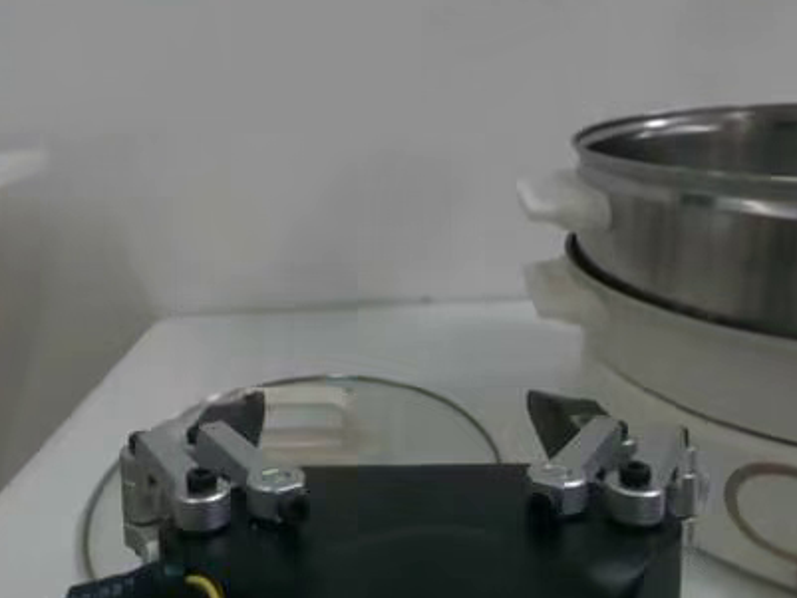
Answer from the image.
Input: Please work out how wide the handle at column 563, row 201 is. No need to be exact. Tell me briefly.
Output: The breadth of the handle at column 563, row 201 is about 48 millimetres.
